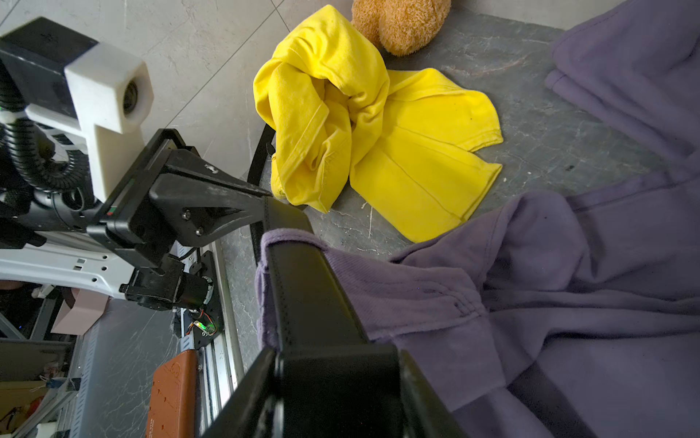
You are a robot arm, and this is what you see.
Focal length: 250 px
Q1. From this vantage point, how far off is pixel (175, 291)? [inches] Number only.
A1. 16.8

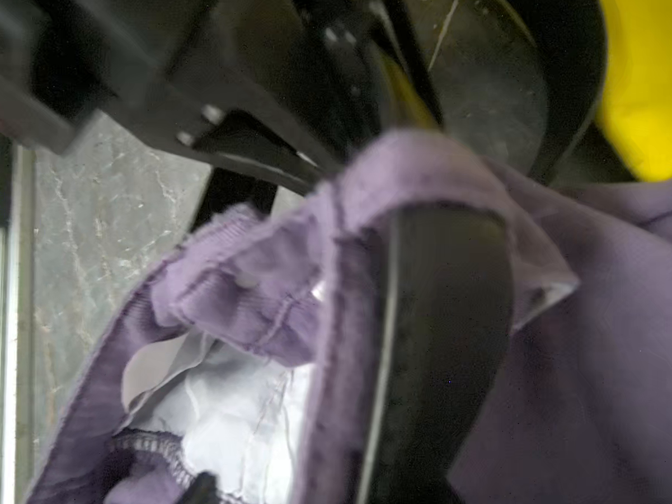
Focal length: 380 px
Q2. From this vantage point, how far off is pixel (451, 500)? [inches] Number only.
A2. 3.1

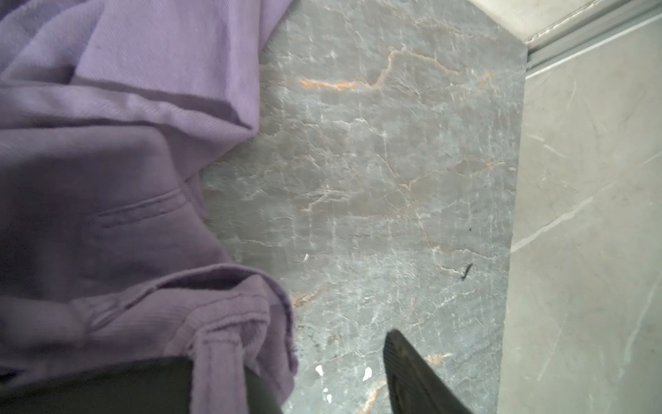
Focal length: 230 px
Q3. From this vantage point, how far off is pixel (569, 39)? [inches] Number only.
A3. 11.7

